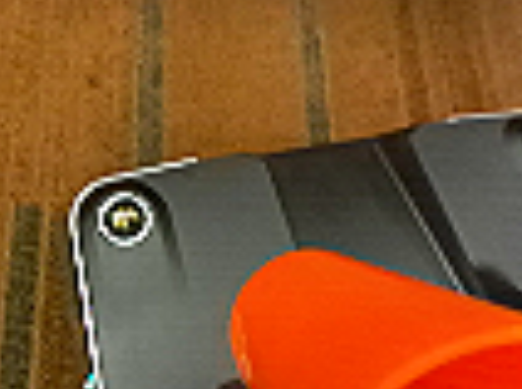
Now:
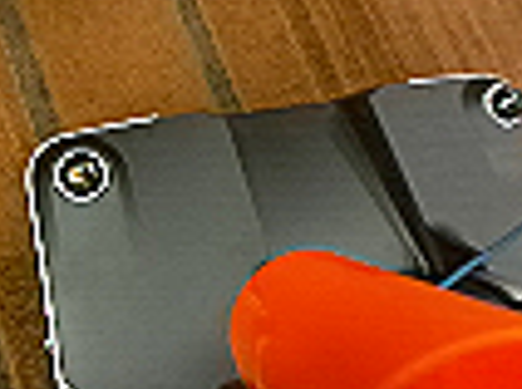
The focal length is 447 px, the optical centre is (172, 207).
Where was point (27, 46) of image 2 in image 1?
[157, 37]
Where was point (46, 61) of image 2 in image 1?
[169, 54]
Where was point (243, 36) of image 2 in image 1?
[353, 90]
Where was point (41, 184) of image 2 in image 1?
moved
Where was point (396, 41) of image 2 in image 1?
hidden
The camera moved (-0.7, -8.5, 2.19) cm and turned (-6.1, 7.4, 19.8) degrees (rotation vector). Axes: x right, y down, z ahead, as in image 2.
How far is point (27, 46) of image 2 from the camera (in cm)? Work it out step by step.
In image 1: (157, 37)
Lens distortion: small
Corrected for the turn = (157, 37) rotated by (6.1, -7.4, -19.8) degrees = (28, 3)
Shift in y = 3 - 46 = -43 px
Pixels from centre = 3 - 207 = -204 px
Depth = (focal length × move down - pixels from centre × move ahead) / shift = (447 × (-8.5) - (-204) × 2.19) / (-43) = (-3799.5 - (-446.76)) / (-43) = -3352.74 / (-43) = 78.0 cm
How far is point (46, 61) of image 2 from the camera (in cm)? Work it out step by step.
In image 1: (169, 54)
Lens distortion: small
Corrected for the turn = (169, 54) rotated by (6.1, -7.4, -19.8) degrees = (47, 17)
Shift in y = 17 - 61 = -44 px
Pixels from centre = 17 - 207 = -190 px
Depth = (focal length × move down - pixels from centre × move ahead) / shift = (447 × (-8.5) - (-190) × 2.19) / (-44) = (-3799.5 - (-416.1)) / (-44) = -3383.4 / (-44) = 76.9 cm
